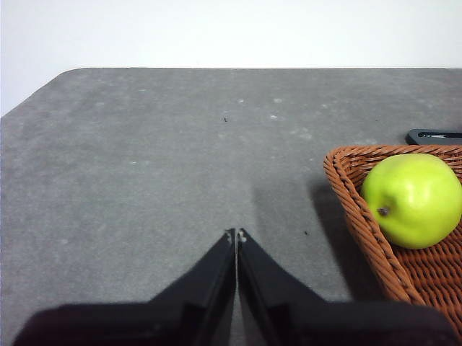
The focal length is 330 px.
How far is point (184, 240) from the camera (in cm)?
29.1
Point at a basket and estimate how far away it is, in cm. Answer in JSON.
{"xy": [353, 210], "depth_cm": 23.0}
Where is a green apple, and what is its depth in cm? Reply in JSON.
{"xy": [412, 199], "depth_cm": 23.1}
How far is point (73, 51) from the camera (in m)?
0.690
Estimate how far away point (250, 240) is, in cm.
11.7
